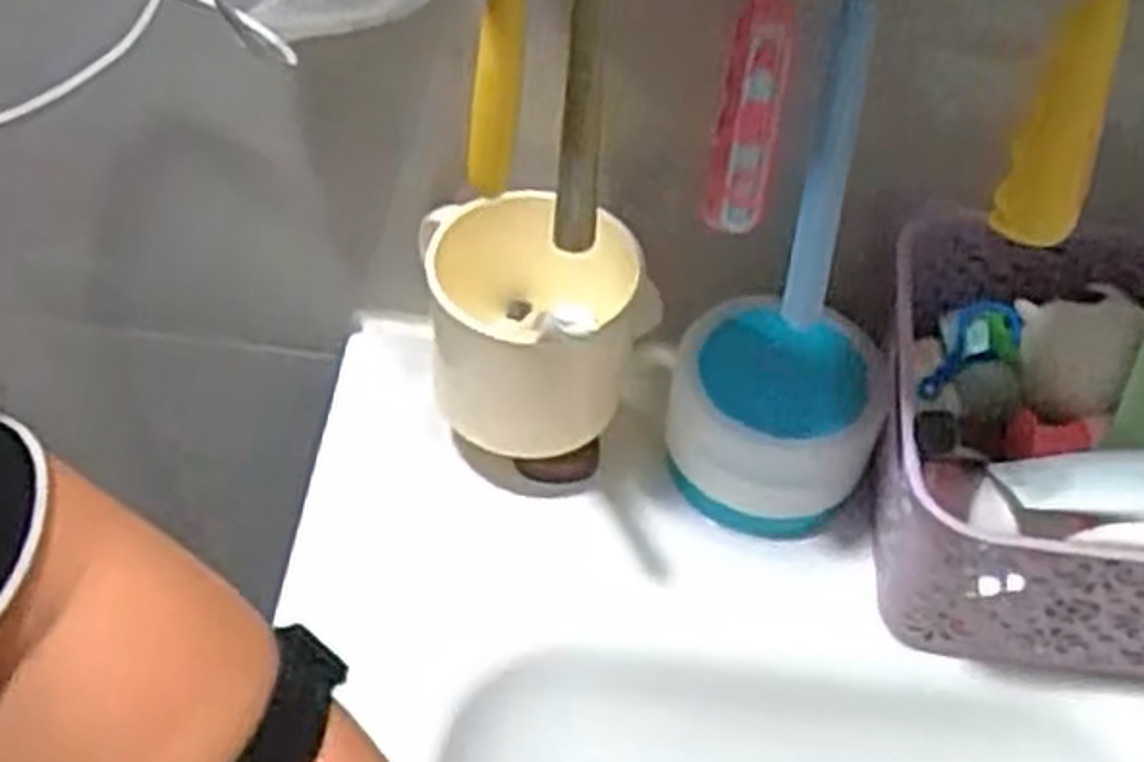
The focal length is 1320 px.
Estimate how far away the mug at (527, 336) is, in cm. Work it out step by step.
Edge pixels: (540, 191), (540, 483)
Real size ≈ 12.6 cm
Size in pixels = 483 − 191 = 292 px
Distance from the camera = focal length × real size ÷ size in pixels = 1320 × 12.6 ÷ 292 = 57.0 cm
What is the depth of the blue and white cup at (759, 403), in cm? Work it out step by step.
Edge pixels: (773, 298), (773, 539)
Real size ≈ 10.4 cm
Size in pixels = 539 − 298 = 241 px
Distance from the camera = focal length × real size ÷ size in pixels = 1320 × 10.4 ÷ 241 = 57.0 cm
